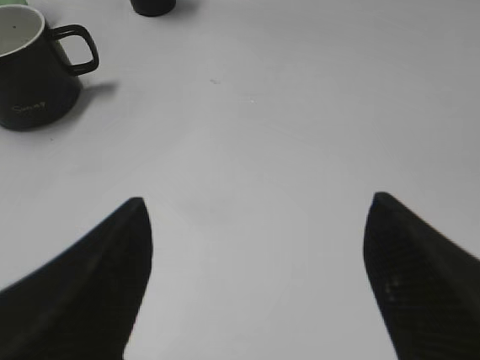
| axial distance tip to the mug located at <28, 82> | 26.1 centimetres |
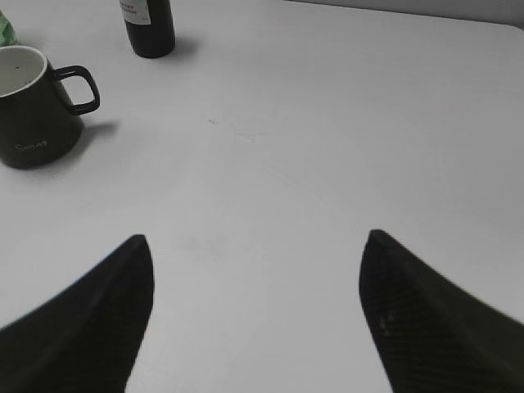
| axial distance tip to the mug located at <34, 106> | 26.1 centimetres |
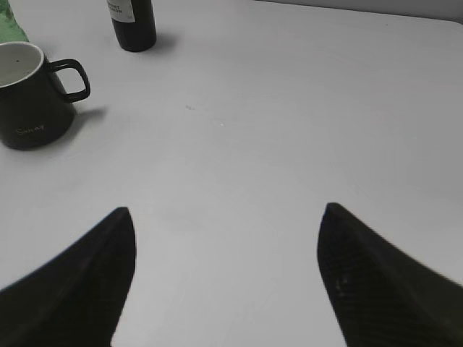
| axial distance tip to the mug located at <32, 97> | 26.2 centimetres |
